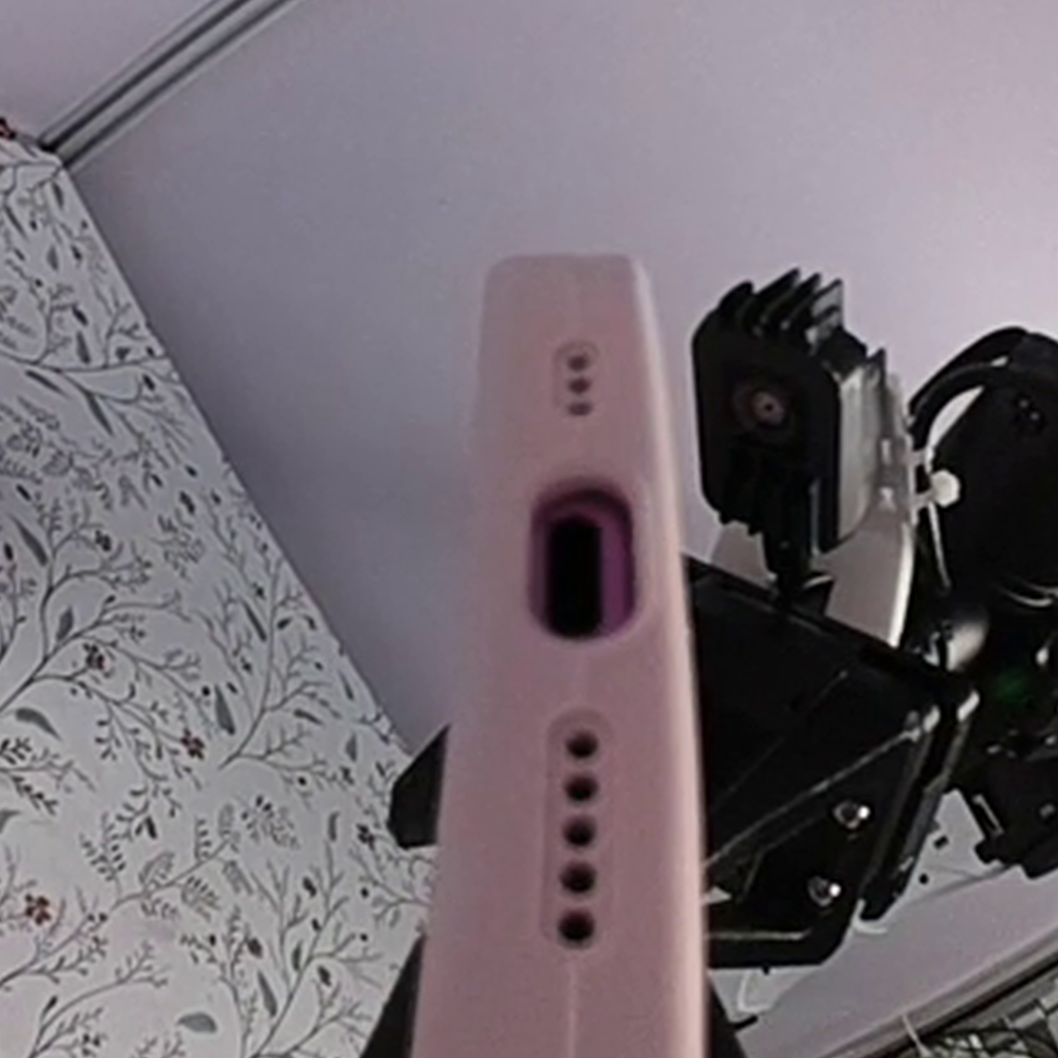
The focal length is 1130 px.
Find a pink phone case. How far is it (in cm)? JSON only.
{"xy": [561, 997], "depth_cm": 5.1}
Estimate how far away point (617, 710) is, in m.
0.062
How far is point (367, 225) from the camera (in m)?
0.863
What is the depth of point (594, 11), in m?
0.843
